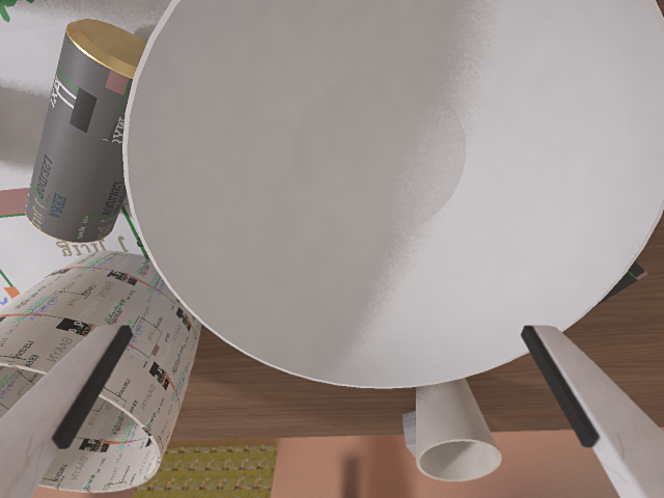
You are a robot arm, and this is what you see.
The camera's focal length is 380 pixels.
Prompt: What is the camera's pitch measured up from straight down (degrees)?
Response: 34

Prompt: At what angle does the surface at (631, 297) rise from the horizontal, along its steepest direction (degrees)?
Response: 0

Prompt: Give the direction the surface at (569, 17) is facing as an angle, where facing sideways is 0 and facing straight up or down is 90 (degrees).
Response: 32

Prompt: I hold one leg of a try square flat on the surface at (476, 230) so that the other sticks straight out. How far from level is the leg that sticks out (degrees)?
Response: 56

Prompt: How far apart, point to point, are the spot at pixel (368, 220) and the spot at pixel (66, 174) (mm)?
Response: 196

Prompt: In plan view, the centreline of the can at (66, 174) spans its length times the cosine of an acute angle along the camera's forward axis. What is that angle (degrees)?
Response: 31

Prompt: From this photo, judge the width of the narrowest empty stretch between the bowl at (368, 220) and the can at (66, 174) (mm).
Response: 20

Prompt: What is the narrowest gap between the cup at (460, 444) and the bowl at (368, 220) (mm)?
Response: 91

